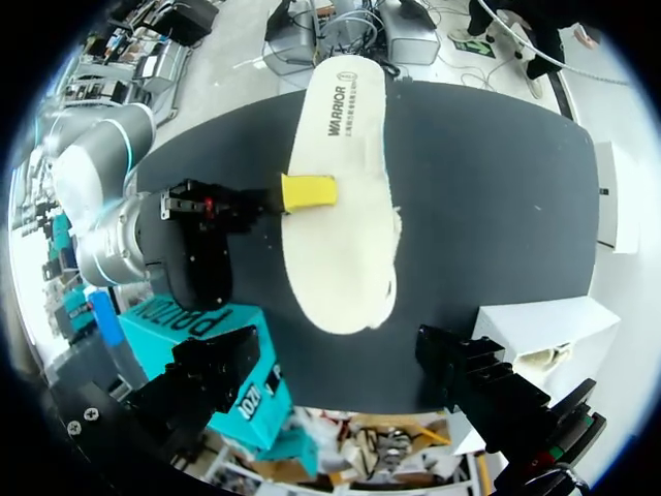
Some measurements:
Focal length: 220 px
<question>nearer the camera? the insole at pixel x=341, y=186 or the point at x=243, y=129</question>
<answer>The insole at pixel x=341, y=186.</answer>
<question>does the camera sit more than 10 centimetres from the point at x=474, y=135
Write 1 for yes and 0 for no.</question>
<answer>1</answer>
